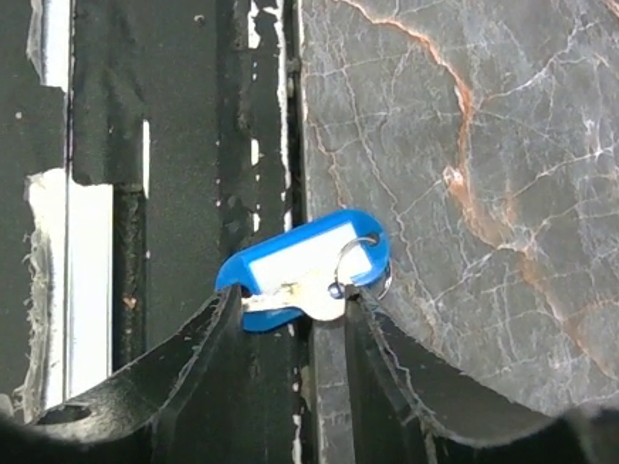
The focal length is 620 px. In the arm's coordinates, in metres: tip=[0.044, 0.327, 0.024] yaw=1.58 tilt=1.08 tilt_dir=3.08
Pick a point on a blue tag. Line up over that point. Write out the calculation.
Blue tag: at (341, 241)
Going straight down, the gripper lands at: (288, 301)
Gap right in the image ≈ 0.013 m
Gap up in the image ≈ 0.016 m
Image right, in the arm's axes = (cos(yaw), sin(yaw)) = (cos(1.58), sin(1.58)) = (-0.009, 1.000)
Image up, in the arm's axes = (-sin(yaw), cos(yaw)) = (-1.000, -0.009)
Move = gap right · image right + gap up · image up = 0.013 · (-0.009, 1.000) + 0.016 · (-1.000, -0.009) = (-0.016, 0.013) m
New position = tip + move = (0.044, 0.327) + (-0.016, 0.013) = (0.028, 0.340) m
Distance to move = √((-0.016)² + 0.013²) = 0.021 m
Already lined up (within 0.02 m)? 0.021 ≥ 0.02, so no
